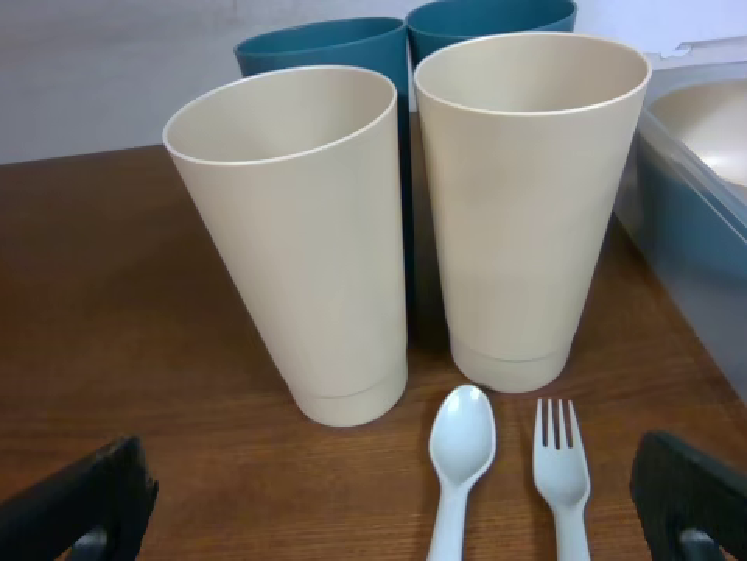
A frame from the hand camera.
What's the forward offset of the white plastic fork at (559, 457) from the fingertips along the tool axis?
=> 11.3 cm from the fingertips.
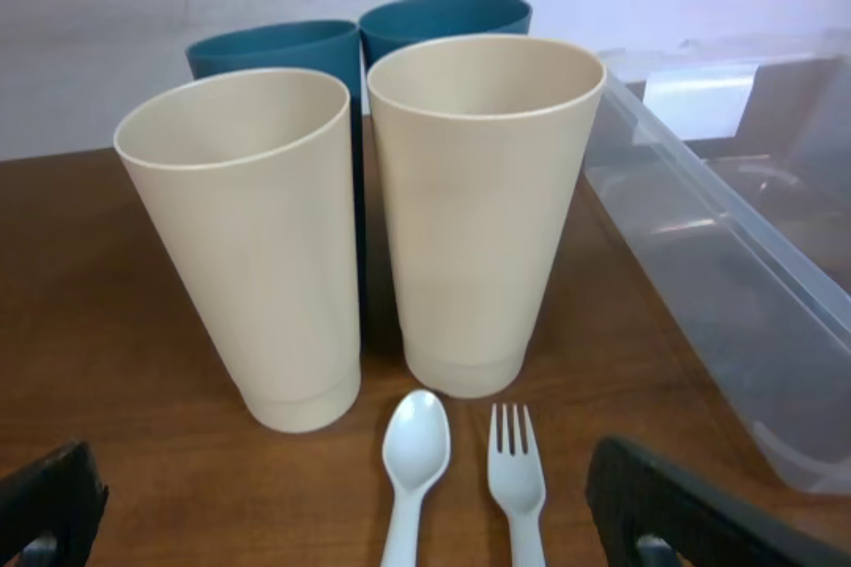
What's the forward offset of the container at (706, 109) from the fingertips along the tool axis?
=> 34.8 cm from the fingertips.
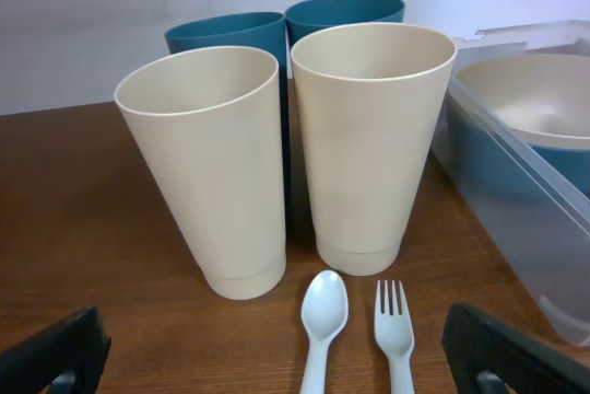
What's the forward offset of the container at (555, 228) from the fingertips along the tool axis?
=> 10.8 cm from the fingertips.
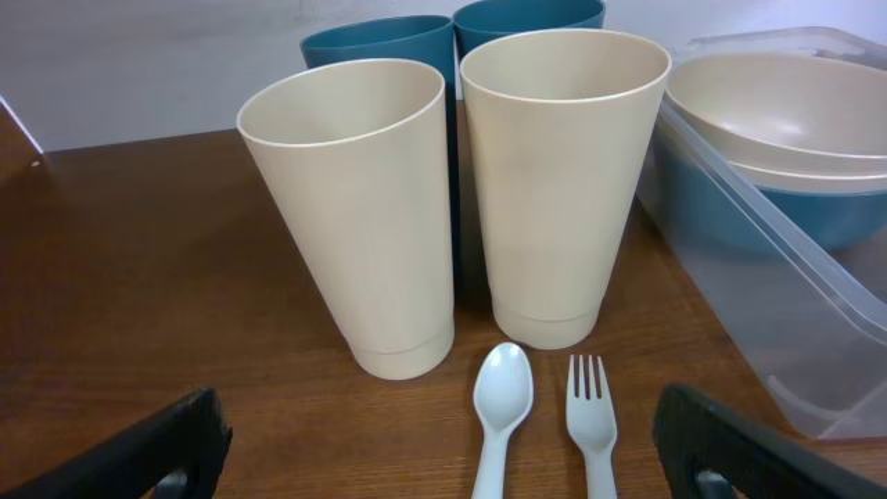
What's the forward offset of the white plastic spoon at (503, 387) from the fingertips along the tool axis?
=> 12.6 cm from the fingertips.
